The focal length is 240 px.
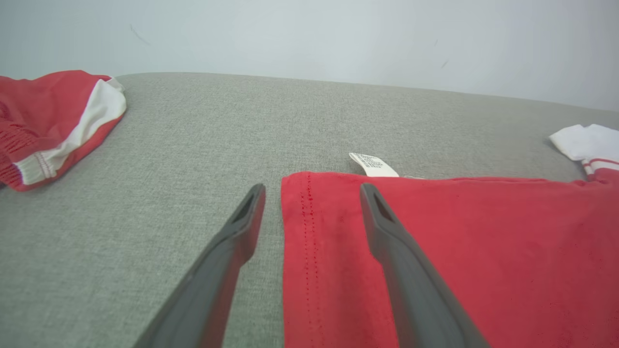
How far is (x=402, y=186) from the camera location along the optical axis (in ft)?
0.53

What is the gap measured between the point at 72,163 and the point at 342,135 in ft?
0.74

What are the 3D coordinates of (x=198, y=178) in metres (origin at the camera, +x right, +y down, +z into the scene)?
(-0.084, -0.005, 0.174)

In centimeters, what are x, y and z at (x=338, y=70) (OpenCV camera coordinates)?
(5.8, -23.3, 47.7)

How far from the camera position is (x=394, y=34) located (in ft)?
1.41

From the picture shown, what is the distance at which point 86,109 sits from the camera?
0.21 m

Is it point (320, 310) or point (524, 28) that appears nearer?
point (320, 310)

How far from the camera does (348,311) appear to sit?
116mm

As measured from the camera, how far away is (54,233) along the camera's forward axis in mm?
139

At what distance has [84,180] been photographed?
16.8cm

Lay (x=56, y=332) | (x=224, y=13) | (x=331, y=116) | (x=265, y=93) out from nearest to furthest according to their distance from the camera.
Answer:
(x=56, y=332) → (x=331, y=116) → (x=265, y=93) → (x=224, y=13)

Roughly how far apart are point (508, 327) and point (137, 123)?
1.047ft

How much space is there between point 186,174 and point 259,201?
0.355 feet

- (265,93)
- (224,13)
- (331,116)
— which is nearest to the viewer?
(331,116)

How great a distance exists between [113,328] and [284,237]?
96mm

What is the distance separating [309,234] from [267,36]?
431 millimetres

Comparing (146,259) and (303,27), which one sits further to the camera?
(303,27)

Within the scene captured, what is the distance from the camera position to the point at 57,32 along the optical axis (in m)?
0.40

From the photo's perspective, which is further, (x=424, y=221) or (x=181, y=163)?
(x=181, y=163)

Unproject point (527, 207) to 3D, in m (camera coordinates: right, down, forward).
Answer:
(0.155, 0.016, 0.161)

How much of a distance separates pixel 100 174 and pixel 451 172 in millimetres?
279

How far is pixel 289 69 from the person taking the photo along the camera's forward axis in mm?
472

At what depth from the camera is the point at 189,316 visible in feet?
0.18
